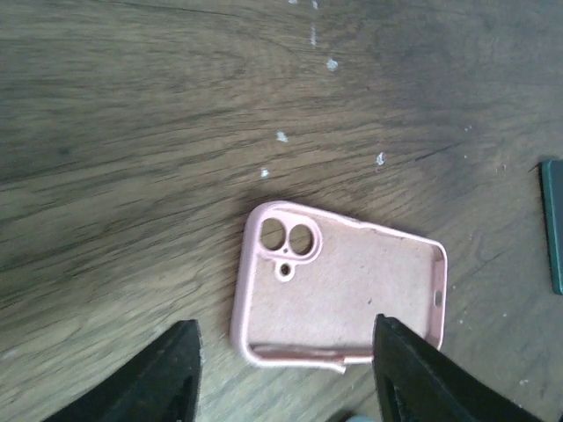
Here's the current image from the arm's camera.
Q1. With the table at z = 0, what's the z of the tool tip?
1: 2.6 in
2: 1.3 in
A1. 1: 2.6 in

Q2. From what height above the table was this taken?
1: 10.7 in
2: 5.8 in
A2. 2: 5.8 in

